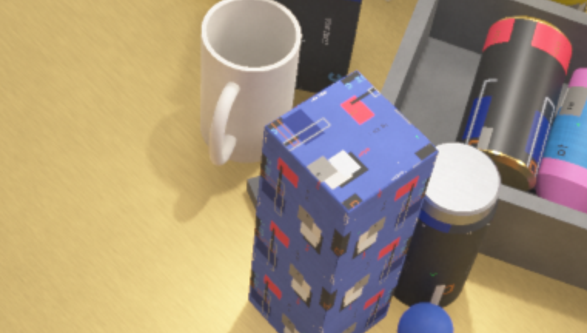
- Is it the spot at pixel <251, 13> or the box near <335, 216> that's farther from the camera?
- The spot at pixel <251, 13>.
- Now find how far the box near <335, 216> is from the spot at pixel <147, 267>.
- 235 millimetres.
- What distance is the spot at pixel <264, 159> from the camera at?
- 672 millimetres.
- I'd like to know the distance between the spot at pixel <264, 159> and the spot at pixel <253, 265>.
- 126 millimetres.
- How far into the scene is the spot at pixel <407, 99>, counting from the camera?
- 932 millimetres.
- Find the distance between the spot at pixel <553, 204> and the camera.
- 797 millimetres.
- Based on this photo, what's the distance between the spot at pixel <553, 204> and the spot at pixel <407, 99>?
- 181 millimetres.
- What's the distance to the spot at pixel <147, 267> from the camera position?
- 829 millimetres.
